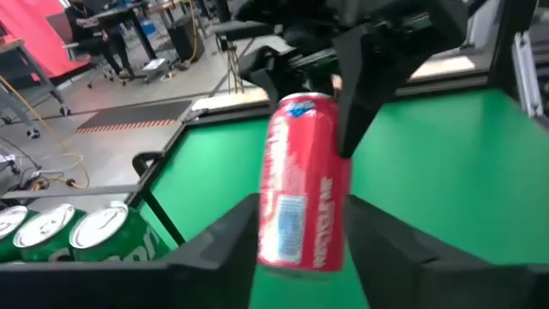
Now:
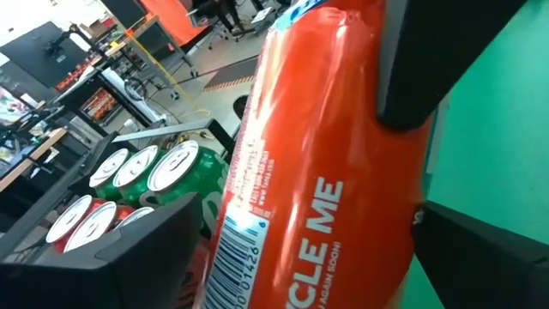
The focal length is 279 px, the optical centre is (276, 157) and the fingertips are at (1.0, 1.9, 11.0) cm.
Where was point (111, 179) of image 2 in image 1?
[11, 239]
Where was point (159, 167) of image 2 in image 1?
[81, 226]
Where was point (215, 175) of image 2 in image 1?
[141, 232]
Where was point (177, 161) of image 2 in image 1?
[104, 220]
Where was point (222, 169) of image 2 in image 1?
[147, 226]
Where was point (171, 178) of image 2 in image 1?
[100, 236]
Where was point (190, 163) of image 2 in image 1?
[121, 221]
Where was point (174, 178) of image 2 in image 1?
[104, 235]
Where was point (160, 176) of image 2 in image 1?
[84, 234]
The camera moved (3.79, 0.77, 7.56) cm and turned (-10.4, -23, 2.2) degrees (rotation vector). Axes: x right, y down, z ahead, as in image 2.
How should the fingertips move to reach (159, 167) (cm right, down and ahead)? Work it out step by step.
Match in image 1: (81, 226)
Lens distortion: small
Without the rotation = (81, 226) rotated by (10.4, 23, -2.2) degrees = (221, 171)
Shift in x = 221 − 159 = 62 px
Pixels from centre = 221 − 276 = -55 px
Depth = (focal length × move right − pixels from centre × move ahead) / shift = (279 × 3.79 − (-55) × 7.56) / 62 = (1057.41 − (-415.8)) / 62 = 1473.21 / 62 = 23.8 cm
Right of the camera = (x − centre x) × depth / focal length = (159 − 276) × 23.8 / 279 = -10.0 cm
Down from the camera = (y − centre y) × depth / focal length = (167 − 157) × 23.8 / 279 = 0.9 cm
Offset = (right, down, depth) − fingertips = (-10.0, 0.9, 23.8) − (1.0, 1.9, 11.0) = (-11.0, -1.0, 12.8) cm
Between the fingers? no
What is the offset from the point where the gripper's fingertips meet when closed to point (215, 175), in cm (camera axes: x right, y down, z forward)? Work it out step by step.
Match in image 1: (141, 232)
Lens distortion: small
Without the rotation = (141, 232) rotated by (10.4, 23, -2.2) degrees = (266, 177)
Shift in x = 266 − 215 = 51 px
Pixels from centre = 266 − 276 = -10 px
Depth = (focal length × move right − pixels from centre × move ahead) / shift = (279 × 3.79 − (-10) × 7.56) / 51 = (1057.41 − (-75.6)) / 51 = 1133.01 / 51 = 22.2 cm
Right of the camera = (x − centre x) × depth / focal length = (215 − 276) × 22.2 / 279 = -4.9 cm
Down from the camera = (y − centre y) × depth / focal length = (175 − 157) × 22.2 / 279 = 1.4 cm
Offset = (right, down, depth) − fingertips = (-4.9, 1.4, 22.2) − (1.0, 1.9, 11.0) = (-5.9, -0.5, 11.2) cm
Between the fingers? no
